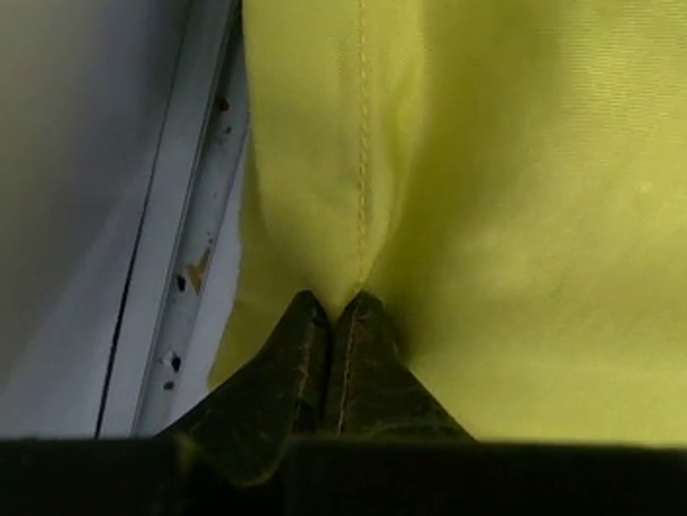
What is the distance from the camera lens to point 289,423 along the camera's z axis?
0.086m

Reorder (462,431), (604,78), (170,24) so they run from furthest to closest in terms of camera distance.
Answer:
1. (170,24)
2. (604,78)
3. (462,431)

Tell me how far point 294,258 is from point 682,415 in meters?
0.078

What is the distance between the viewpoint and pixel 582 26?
110 mm

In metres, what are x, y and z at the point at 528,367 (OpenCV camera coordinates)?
(0.034, 0.020, 0.140)

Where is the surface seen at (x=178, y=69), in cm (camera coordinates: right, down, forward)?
(-3.8, -4.3, 17.4)

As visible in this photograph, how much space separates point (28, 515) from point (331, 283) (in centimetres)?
10.8

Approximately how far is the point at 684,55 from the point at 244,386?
0.257 feet

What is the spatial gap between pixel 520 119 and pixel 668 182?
2.5cm

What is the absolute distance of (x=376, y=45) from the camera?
123 mm

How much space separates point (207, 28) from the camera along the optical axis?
0.167 metres

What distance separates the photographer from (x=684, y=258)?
0.403 feet

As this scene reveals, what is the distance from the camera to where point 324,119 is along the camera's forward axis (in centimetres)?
12.9

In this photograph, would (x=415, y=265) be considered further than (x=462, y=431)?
Yes

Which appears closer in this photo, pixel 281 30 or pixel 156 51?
pixel 281 30

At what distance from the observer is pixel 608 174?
11.9cm

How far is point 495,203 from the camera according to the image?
0.415 ft

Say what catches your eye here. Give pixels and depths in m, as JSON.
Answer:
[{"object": "yellow cloth", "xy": [580, 106], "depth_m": 0.114}]
